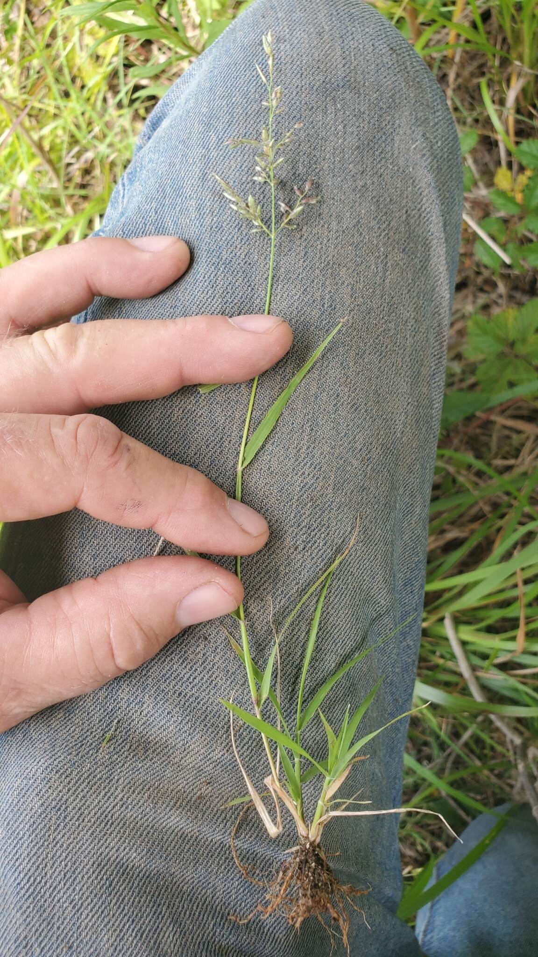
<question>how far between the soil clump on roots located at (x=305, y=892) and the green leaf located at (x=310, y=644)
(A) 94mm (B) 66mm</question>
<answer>B</answer>
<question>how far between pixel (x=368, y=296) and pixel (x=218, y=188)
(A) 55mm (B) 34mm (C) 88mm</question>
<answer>A</answer>
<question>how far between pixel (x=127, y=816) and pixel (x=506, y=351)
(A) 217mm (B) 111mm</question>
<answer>A</answer>
